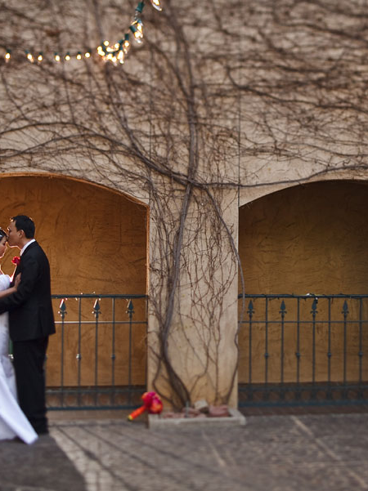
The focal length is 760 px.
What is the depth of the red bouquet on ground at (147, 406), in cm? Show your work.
Edges: (127, 416), (163, 407)
Real size ≈ 31.8 cm
Apparent size = √((163 - 127)² + (416 - 407)²) = 37 px
Distance from the camera = focal length · real size / apparent size = 760 · 31.8 / 37 = 653.2 cm
